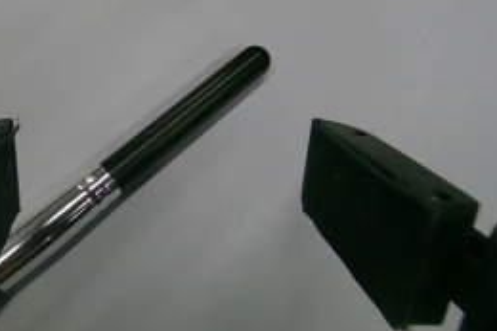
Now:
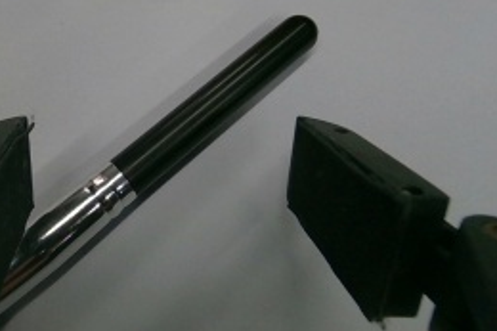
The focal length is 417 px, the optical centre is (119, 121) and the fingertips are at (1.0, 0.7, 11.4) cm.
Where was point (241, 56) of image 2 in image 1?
[209, 78]
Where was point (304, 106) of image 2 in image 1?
[261, 120]
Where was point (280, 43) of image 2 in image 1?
[238, 68]
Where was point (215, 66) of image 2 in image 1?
[187, 86]
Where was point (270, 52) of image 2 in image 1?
[230, 76]
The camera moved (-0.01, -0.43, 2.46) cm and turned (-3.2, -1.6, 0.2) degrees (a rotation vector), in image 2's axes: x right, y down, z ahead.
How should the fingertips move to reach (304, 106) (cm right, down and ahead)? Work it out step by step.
Same point in image 1: (261, 120)
Lens distortion: small
Corrected for the turn = (261, 120) rotated by (3.2, 1.6, -0.2) degrees = (274, 96)
Disparity in x = 274 − 304 = -30 px
Pixels from centre = 274 − 119 = 155 px
Depth = (focal length × move right − pixels from centre × move ahead) ÷ disparity = (417 × (-0.01) − 155 × 2.46) ÷ (-30) = (-4.17 − 381.3) ÷ (-30) = -385.47 ÷ (-30) = 12.8 cm
Right of the camera = (x − centre x) × depth ÷ focal length = (304 − 119) × 12.8 ÷ 417 = 5.7 cm
Down from the camera = (y − centre y) × depth ÷ focal length = (106 − 121) × 12.8 ÷ 417 = -0.5 cm
Offset = (right, down, depth) − fingertips = (5.7, -0.5, 12.8) − (1.0, 0.7, 11.4) = (4.7, -1.2, 1.4) cm
Between the fingers? no
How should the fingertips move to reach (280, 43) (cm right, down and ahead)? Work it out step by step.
Same point in image 1: (238, 68)
Lens distortion: small
Corrected for the turn = (238, 68) rotated by (3.2, 1.6, -0.2) degrees = (252, 43)
Disparity in x = 252 − 280 = -28 px
Pixels from centre = 252 − 119 = 133 px
Depth = (focal length × move right − pixels from centre × move ahead) ÷ disparity = (417 × (-0.01) − 133 × 2.46) ÷ (-28) = (-4.17 − 327.18) ÷ (-28) = -331.35 ÷ (-28) = 11.8 cm
Right of the camera = (x − centre x) × depth ÷ focal length = (280 − 119) × 11.8 ÷ 417 = 4.6 cm
Down from the camera = (y − centre y) × depth ÷ focal length = (43 − 121) × 11.8 ÷ 417 = -2.2 cm
Offset = (right, down, depth) − fingertips = (4.6, -2.2, 11.8) − (1.0, 0.7, 11.4) = (3.6, -2.9, 0.4) cm
Between the fingers? no
